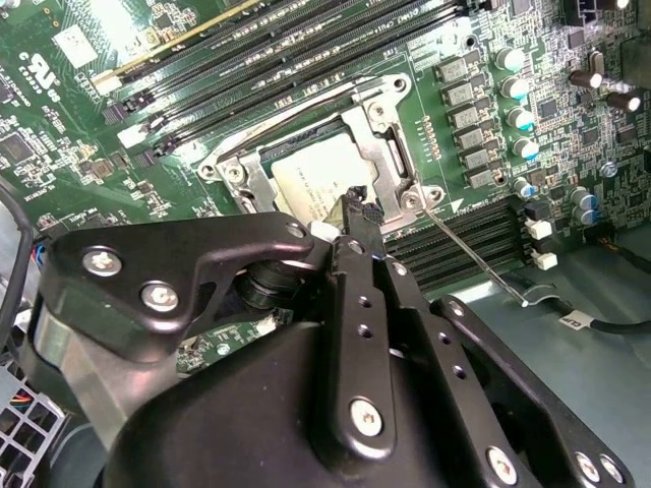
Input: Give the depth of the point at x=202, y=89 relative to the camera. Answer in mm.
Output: 167
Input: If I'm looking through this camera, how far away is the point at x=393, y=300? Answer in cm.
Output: 11.0
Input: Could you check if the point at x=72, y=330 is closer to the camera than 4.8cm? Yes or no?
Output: no
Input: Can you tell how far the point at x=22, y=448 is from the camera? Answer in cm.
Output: 21.7
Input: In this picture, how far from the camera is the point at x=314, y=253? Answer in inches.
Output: 4.7
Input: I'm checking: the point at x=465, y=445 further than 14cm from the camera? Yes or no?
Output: no
